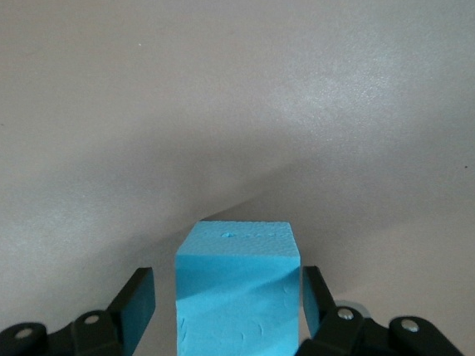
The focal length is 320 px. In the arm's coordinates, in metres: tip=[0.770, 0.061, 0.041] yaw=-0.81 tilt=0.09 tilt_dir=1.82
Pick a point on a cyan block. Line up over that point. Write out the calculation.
Cyan block: pixel (237, 269)
Where the gripper would land: (228, 275)
Offset right in the image ≈ 0.006 m
Offset up in the image ≈ 0.007 m
Image right, in the arm's axes = (cos(yaw), sin(yaw)) = (cos(-0.81), sin(-0.81)) = (0.689, -0.724)
Image up, in the arm's axes = (-sin(yaw), cos(yaw)) = (0.724, 0.689)
Move = offset right × image right + offset up × image up = 0.006 × (0.689, -0.724) + 0.007 × (0.724, 0.689) = (0.009, 0.000) m
Target = tip + move = (0.770, 0.061) + (0.009, 0.000) = (0.779, 0.061) m
Distance to move = √(0.009² + 0.000²) = 0.009 m
Lined up already (within 0.02 m)? 0.009 < 0.02, so yes
